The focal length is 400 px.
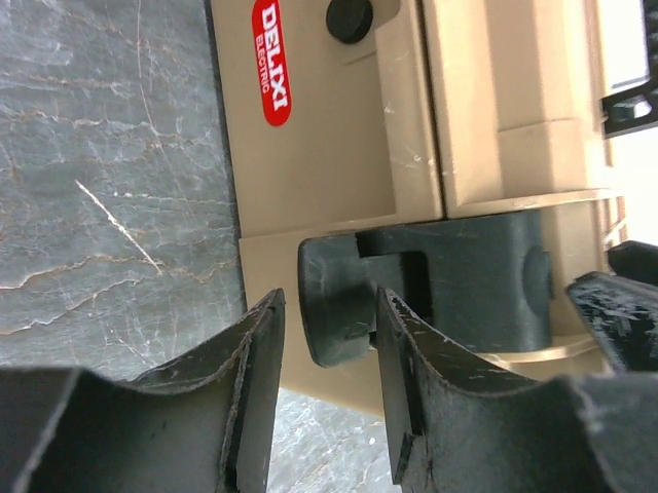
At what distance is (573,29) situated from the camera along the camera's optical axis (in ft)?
0.529

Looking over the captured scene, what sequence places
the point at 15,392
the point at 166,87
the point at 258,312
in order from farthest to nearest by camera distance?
the point at 166,87
the point at 258,312
the point at 15,392

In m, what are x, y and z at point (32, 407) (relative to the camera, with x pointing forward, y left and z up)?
(0.032, 0.024, -0.013)

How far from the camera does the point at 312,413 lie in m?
0.338

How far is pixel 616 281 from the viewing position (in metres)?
0.128

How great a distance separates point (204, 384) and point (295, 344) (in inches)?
7.27

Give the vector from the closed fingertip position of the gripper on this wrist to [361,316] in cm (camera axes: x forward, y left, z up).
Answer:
(0.5, -1.2, -0.7)

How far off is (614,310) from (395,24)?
0.424 ft

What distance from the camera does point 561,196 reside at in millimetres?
143

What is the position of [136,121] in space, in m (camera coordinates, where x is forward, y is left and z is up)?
(0.241, 0.120, 0.076)

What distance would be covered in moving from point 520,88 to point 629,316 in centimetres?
9.2

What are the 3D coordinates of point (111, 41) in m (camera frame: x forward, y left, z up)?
(0.232, 0.130, 0.120)

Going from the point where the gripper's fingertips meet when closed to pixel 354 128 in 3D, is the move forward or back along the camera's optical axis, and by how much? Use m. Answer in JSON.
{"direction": "forward", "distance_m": 0.052}

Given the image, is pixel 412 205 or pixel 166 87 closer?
pixel 412 205

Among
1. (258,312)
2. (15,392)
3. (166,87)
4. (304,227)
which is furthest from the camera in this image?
(166,87)

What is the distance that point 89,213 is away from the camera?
21.7cm

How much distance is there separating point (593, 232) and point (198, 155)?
232 mm

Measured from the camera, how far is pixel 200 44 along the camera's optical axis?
28.0cm

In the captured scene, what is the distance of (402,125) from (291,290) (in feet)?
0.418

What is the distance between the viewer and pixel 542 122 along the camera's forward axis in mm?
152

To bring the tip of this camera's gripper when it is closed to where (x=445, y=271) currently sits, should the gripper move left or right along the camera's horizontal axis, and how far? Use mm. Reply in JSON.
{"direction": "right", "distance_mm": 42}

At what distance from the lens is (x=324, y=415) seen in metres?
0.349

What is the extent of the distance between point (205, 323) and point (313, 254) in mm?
151

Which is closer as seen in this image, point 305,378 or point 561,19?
point 561,19

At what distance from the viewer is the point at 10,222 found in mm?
190

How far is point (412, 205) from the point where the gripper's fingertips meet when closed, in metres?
0.050
